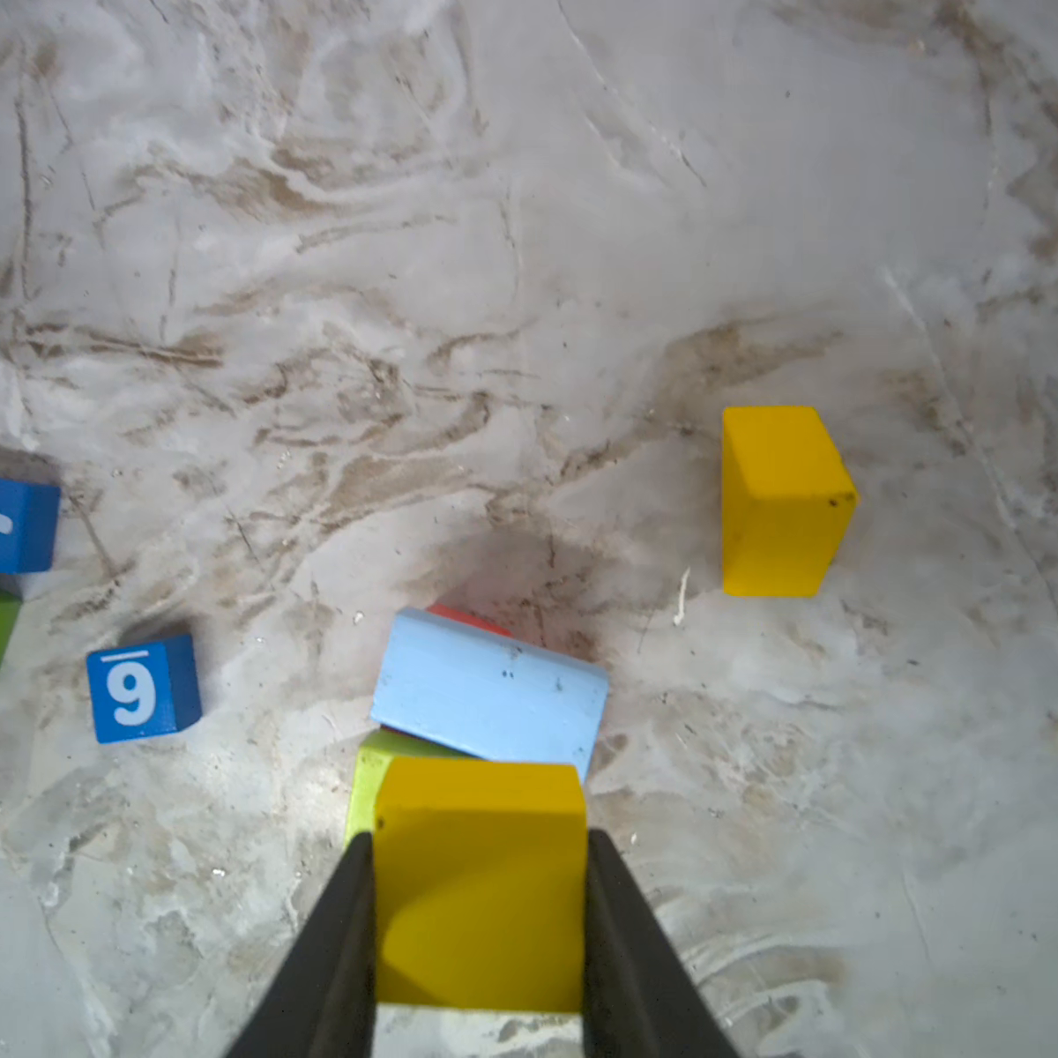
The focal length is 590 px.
Question: Which side of the blue cube near 2,534 do I nudge, left or right, so it ends up farther from the middle of the image?
Answer: Right.

Question: Ranking the objects by how close they appear to the image's bottom edge, closest first, does the blue cube near 2,534 rank above the yellow block near 478,824?
Answer: No.

Question: Suppose the picture is reflected across a vertical line. Would the yellow block near 478,824 then sit to the left or right of the blue cube near 2,534?
Answer: Left.

